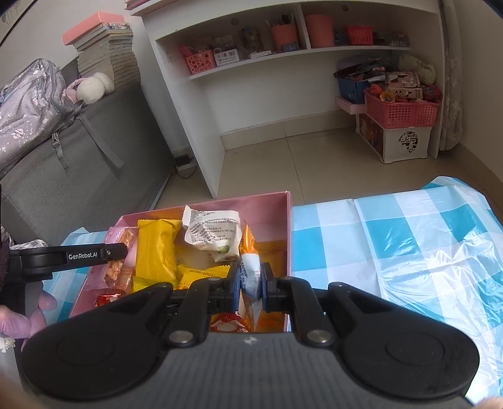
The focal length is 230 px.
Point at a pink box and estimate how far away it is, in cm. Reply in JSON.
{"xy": [267, 201], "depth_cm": 26.2}
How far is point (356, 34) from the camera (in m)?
0.642
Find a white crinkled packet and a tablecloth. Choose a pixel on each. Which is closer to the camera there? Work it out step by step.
White crinkled packet: at (213, 232), depth ~ 23.7 cm
Tablecloth: at (408, 245), depth ~ 21.0 cm
Compare the depths: 21.0 < 23.7
Answer: tablecloth
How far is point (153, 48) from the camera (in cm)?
51.9
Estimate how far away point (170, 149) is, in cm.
112.7
